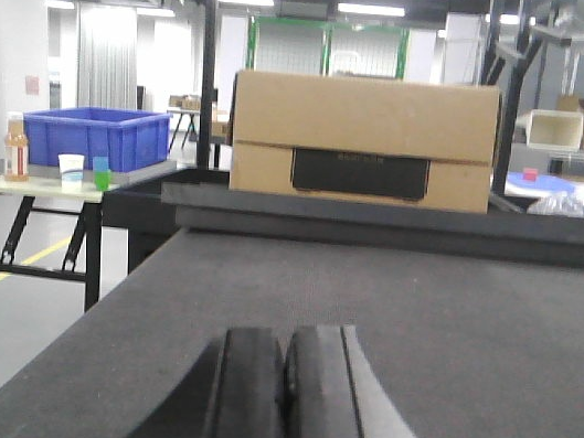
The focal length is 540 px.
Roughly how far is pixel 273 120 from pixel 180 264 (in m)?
0.33

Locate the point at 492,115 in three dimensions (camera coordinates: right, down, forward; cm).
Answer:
(35.8, -18.6, 98.9)

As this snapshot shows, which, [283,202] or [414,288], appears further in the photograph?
[283,202]

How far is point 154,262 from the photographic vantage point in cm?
78.4

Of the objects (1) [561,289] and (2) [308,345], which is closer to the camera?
(2) [308,345]

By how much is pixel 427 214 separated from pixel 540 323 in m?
0.33

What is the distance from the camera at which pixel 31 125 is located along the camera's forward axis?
1440 millimetres

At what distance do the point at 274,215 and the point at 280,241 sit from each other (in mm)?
62

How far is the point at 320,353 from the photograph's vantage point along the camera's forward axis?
0.10 meters

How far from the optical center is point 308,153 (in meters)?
0.97

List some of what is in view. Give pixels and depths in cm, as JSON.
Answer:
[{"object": "blue bin", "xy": [101, 139], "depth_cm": 140.7}, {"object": "side table", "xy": [0, 187], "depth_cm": 137.9}]

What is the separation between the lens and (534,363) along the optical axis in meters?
0.57

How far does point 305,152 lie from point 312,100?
92mm

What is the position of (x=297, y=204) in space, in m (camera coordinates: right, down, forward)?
(0.009, -0.025, 0.971)

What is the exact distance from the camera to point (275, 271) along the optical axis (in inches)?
30.75

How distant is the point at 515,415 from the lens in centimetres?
46.4

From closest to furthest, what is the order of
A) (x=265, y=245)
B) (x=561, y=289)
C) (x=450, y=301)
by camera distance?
(x=450, y=301) → (x=561, y=289) → (x=265, y=245)

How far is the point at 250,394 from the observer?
3.51 inches
